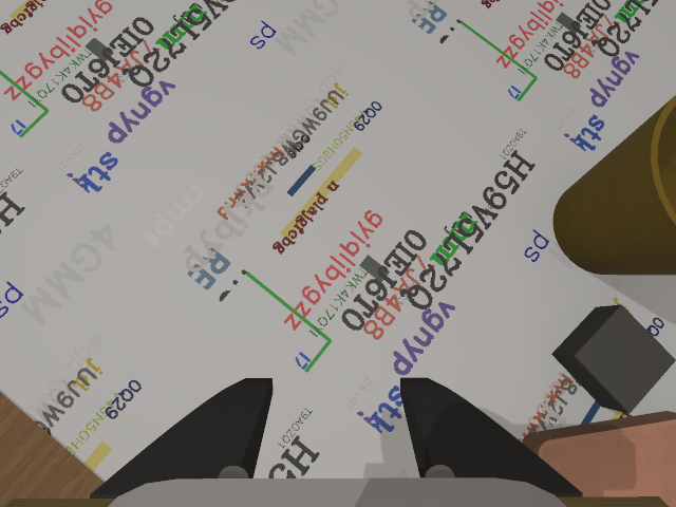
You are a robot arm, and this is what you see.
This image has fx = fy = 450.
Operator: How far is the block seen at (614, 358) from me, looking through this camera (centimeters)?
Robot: Looks like 24 centimeters.
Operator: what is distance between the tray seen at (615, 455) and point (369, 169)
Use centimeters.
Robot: They're about 22 centimeters apart.
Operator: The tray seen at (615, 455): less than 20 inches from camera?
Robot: yep
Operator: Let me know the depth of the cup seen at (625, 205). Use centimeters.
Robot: I'd say 20 centimeters.
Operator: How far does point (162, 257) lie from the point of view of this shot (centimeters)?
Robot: Its depth is about 26 centimeters.
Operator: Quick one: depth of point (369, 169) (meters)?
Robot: Roughly 0.28 meters from the viewpoint.
